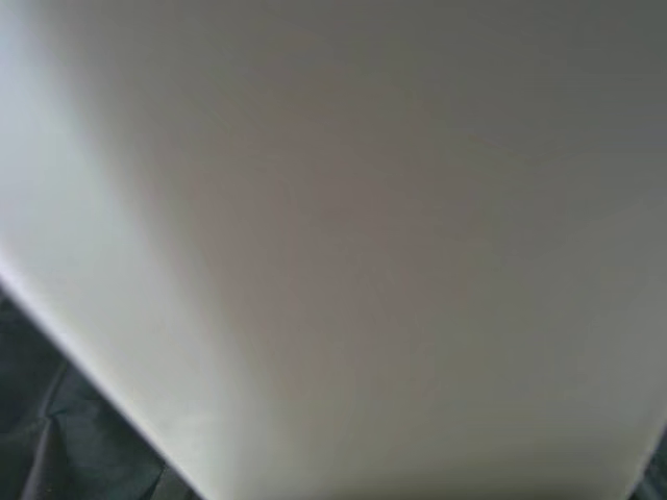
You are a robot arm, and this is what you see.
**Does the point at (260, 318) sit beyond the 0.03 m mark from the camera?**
Yes.

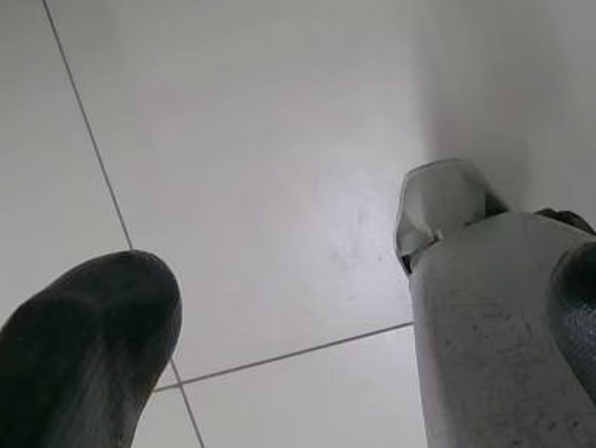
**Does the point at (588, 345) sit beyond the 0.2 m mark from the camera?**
No.

